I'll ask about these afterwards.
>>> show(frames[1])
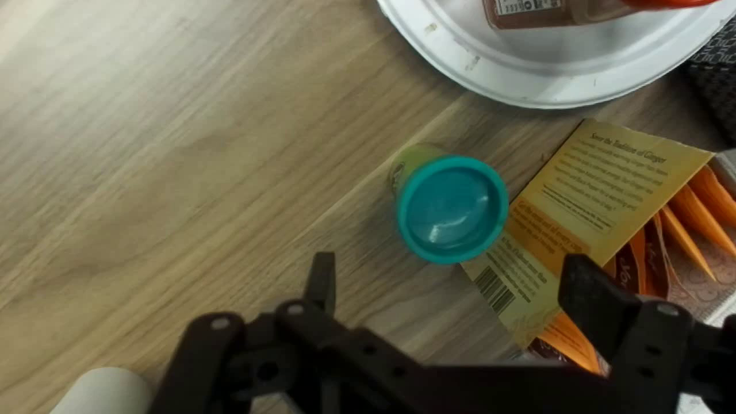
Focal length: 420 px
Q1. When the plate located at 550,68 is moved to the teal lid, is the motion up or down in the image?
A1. down

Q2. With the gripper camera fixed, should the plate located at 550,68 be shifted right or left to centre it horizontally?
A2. left

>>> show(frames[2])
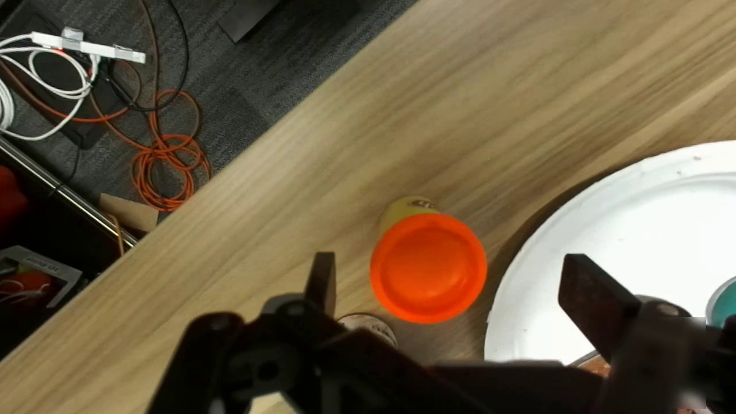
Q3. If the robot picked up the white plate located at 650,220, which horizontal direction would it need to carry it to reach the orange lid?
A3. left

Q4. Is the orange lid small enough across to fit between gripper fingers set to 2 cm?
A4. no

